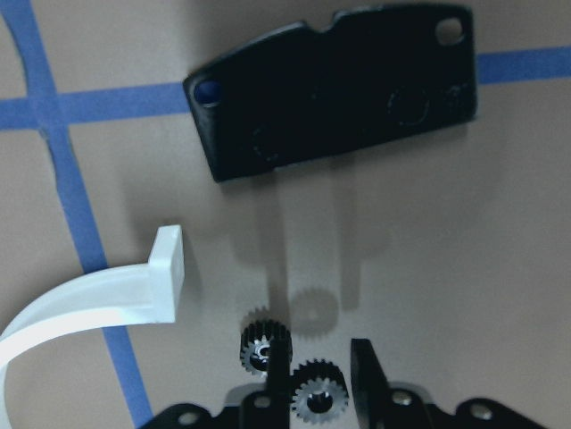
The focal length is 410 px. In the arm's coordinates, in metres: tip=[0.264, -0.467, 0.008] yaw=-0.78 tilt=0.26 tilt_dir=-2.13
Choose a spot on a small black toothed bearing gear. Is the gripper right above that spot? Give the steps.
Small black toothed bearing gear: at (260, 332)
Spot straight below the gripper: (314, 333)
Error right in the picture ≈ -0.023 m
Error up in the picture ≈ 0.006 m
Picture right, in the arm's axes = (cos(yaw), sin(yaw)) = (cos(-0.78), sin(-0.78)) = (0.711, -0.703)
Picture up, in the arm's axes = (-sin(yaw), cos(yaw)) = (0.703, 0.711)
Move = error right × picture right + error up × picture up = -0.023 × (0.711, -0.703) + 0.006 × (0.703, 0.711) = (-0.012, 0.020) m
New position = tip + move = (0.264, -0.467) + (-0.012, 0.020) = (0.252, -0.447) m
Distance to move = √((-0.012)² + 0.020²) = 0.023 m
Lined up (within 0.02 m)? 0.023 ≥ 0.02, so no
